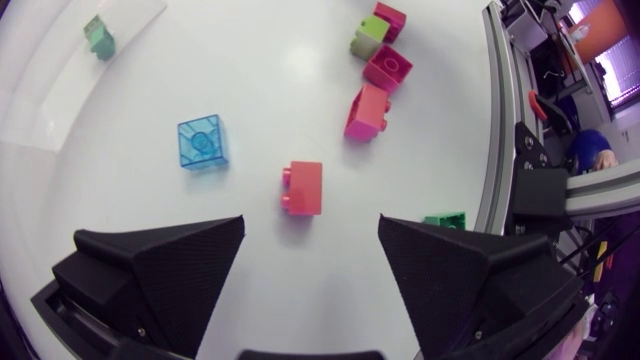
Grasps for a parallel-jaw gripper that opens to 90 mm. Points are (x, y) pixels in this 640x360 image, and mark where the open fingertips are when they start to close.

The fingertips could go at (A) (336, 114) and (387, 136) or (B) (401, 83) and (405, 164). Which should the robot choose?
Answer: A

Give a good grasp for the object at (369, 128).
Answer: [[336, 108], [390, 129]]

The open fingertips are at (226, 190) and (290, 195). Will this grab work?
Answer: No

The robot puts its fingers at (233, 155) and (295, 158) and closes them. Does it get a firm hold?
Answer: No

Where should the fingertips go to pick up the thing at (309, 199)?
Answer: [[266, 188], [332, 190]]

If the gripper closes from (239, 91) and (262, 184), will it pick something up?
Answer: No

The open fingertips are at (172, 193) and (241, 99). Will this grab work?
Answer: Yes

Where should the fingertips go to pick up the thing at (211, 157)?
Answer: [[175, 154], [241, 138]]

